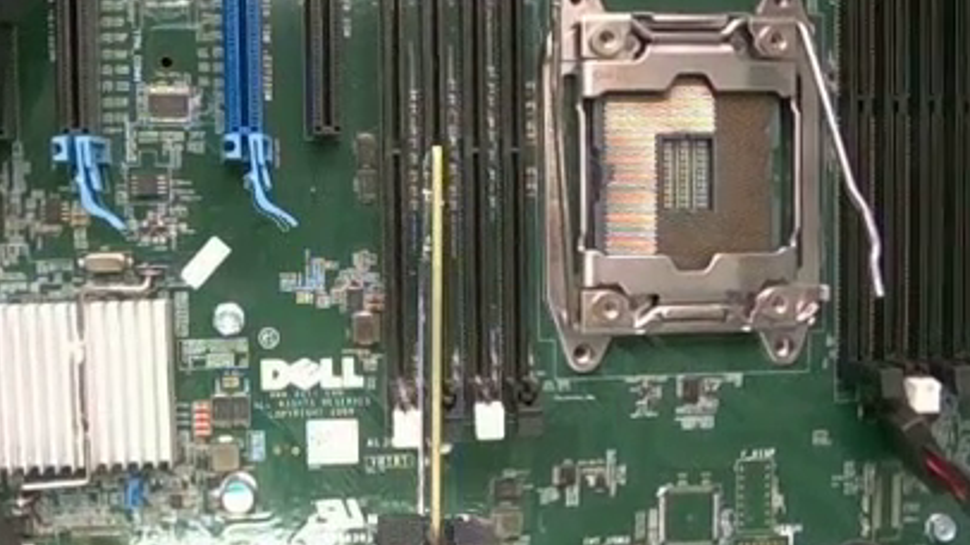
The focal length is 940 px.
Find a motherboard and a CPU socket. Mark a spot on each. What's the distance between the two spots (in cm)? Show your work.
Motherboard: pixel (562, 137), depth ~ 24.0 cm
CPU socket: pixel (684, 127), depth ~ 24.8 cm
Difference in the image plane ~ 3.4 cm
Depth difference = 24.8 - 24.0 = 0.8 cm
Total distance = sqrt(difference in the image plane**2 + depth difference**2) = sqrt(3.4**2 + 0.8**2) = 3.5 cm
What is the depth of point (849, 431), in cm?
25.8
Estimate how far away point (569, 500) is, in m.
0.25
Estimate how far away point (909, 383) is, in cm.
24.1
